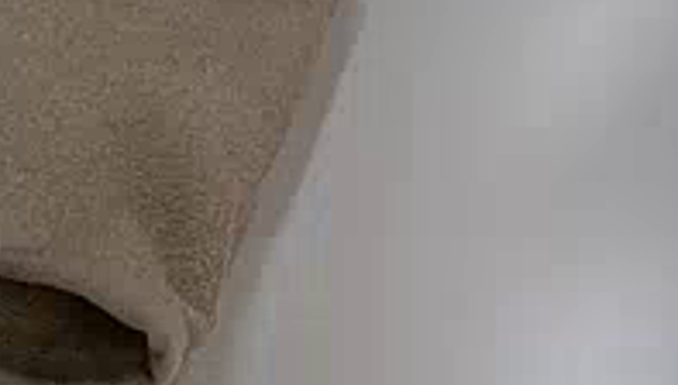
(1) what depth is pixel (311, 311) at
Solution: It's about 11.2 in away.
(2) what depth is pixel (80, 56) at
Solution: It's about 11.9 in away.
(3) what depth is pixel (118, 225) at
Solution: It's about 10.2 in away.
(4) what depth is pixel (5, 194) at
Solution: It's about 9.8 in away.
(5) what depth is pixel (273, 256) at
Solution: It's about 11.6 in away.
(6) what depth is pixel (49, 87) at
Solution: It's about 11.3 in away.
